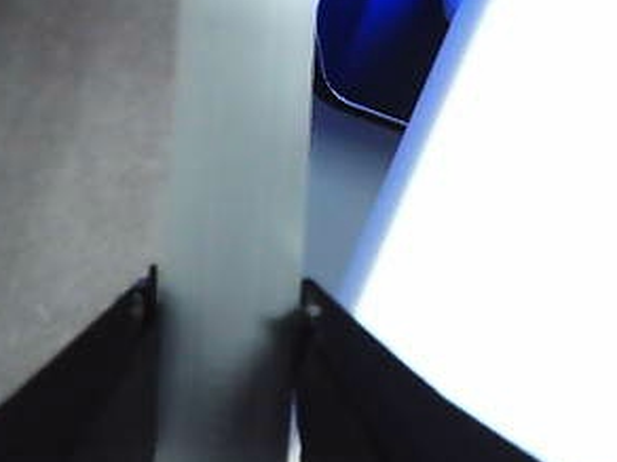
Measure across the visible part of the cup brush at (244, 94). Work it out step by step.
Actual span ≈ 1.6 cm
Edge pixels: (176, 90), (308, 99)
Span in pixels = sqrt((308 - 176)^2 + (99 - 90)^2) = 132 px
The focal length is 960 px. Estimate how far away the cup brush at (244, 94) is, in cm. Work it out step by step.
Distance from the camera = focal length * actual span / span in pixels = 960 * 1.6 / 132 = 11.6 cm
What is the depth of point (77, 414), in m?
0.093
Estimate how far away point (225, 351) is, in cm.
11.4
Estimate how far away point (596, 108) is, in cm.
25.2
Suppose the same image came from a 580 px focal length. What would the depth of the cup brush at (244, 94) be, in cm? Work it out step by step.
Distance from the camera = focal length * actual span / span in pixels = 580 * 1.6 / 132 = 7.0 cm
